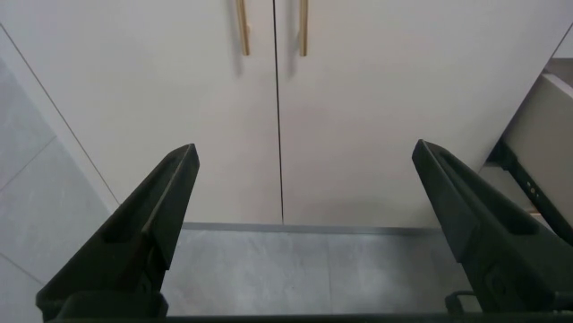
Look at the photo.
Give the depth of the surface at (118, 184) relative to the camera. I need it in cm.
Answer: 58.3 cm
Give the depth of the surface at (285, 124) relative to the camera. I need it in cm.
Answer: 46.5 cm
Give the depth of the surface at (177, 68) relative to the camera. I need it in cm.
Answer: 41.0 cm
